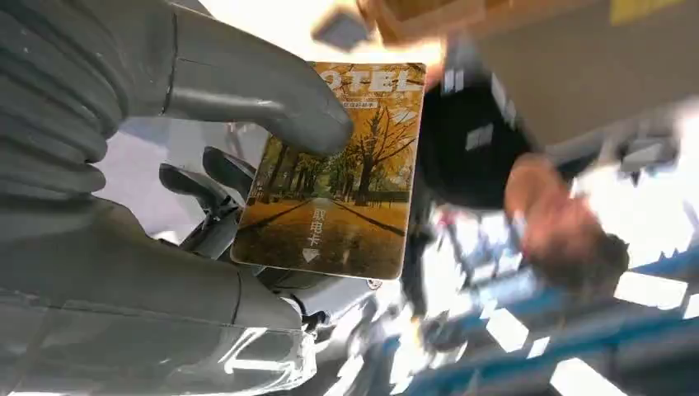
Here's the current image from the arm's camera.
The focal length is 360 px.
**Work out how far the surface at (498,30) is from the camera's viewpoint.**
42.9 centimeters

